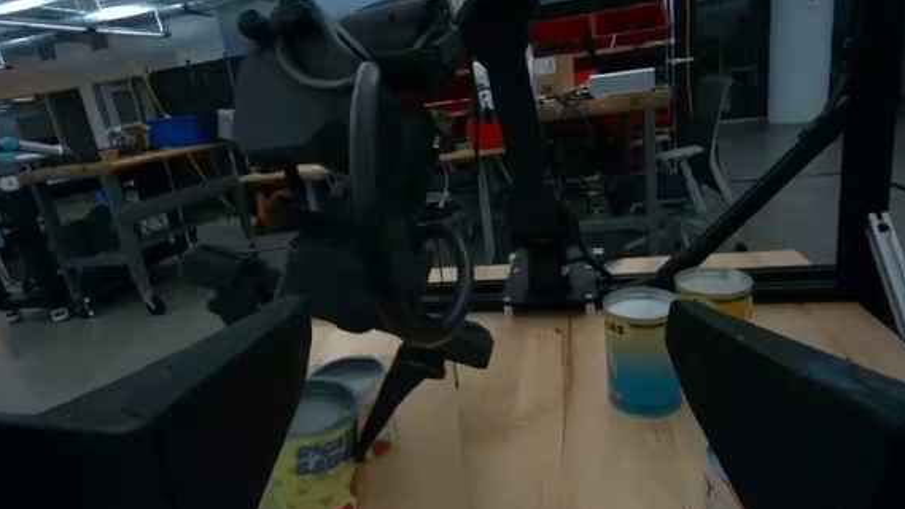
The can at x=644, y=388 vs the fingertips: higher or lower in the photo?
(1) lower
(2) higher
(1) lower

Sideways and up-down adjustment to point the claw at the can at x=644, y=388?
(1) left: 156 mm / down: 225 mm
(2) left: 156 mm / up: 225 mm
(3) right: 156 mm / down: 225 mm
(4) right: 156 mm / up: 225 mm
(3) right: 156 mm / down: 225 mm

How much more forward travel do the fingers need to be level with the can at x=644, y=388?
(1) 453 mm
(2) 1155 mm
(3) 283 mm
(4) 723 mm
(3) 283 mm

